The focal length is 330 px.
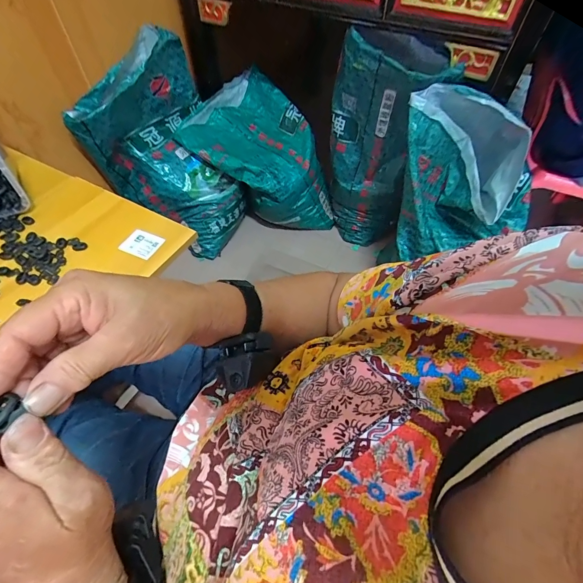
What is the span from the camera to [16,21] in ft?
2.299

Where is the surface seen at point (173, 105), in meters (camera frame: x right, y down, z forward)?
(-0.377, -0.594, 1.047)

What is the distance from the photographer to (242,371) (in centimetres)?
25.5

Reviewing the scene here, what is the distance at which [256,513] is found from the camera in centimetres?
20.5

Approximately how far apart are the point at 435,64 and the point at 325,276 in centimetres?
68.9

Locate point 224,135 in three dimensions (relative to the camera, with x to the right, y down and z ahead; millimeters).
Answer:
(-226, -526, 1109)

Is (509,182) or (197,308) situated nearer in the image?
(197,308)

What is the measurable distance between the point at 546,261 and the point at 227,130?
113.4 cm

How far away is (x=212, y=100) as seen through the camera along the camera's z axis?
1.177 metres

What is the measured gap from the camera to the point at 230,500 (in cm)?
24.1

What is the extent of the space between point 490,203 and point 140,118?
0.997 meters

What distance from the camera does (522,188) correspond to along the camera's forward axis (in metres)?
0.816

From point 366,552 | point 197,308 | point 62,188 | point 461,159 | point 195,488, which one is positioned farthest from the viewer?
point 461,159

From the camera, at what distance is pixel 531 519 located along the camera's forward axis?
141mm

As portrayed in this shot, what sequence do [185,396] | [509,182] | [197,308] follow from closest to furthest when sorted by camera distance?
[197,308], [185,396], [509,182]

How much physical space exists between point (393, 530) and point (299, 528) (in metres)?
0.050

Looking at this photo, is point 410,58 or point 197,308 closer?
point 197,308

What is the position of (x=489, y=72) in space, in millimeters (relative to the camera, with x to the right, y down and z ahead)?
(436, -483, 725)

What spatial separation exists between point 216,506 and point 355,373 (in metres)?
0.148

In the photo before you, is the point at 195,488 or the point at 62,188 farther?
the point at 62,188

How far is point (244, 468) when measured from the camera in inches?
9.86

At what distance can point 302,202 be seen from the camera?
1.149m

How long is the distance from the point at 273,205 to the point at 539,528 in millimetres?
1082
